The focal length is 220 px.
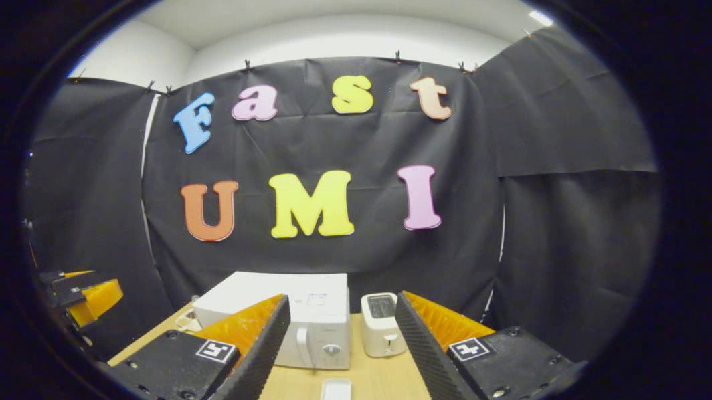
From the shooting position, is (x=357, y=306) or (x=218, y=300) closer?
(x=218, y=300)

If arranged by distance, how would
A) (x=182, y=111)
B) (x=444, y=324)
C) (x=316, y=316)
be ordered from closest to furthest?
(x=444, y=324) < (x=316, y=316) < (x=182, y=111)

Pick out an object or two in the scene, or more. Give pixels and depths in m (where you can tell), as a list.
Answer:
- microwave oven [312,316]: 0.393 m
- worktop [385,396]
- small white tray [335,397]

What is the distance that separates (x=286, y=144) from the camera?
0.87 meters

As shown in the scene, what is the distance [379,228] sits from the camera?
0.89 meters

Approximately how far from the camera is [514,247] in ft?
2.66

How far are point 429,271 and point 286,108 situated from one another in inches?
42.50

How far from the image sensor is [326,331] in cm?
37.3

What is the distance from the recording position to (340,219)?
89.4 centimetres

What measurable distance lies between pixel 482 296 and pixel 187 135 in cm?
182.1

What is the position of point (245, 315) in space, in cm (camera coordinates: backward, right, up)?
(-9.4, -6.3, -7.5)

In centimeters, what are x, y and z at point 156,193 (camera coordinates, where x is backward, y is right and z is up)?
(-71.7, -97.6, 6.0)

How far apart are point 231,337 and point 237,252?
2.863 ft

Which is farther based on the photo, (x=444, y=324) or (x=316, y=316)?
(x=316, y=316)

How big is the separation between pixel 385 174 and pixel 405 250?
1.239ft

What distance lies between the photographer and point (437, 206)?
90.7 centimetres

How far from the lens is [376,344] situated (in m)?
0.46

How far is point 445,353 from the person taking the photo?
0.06m
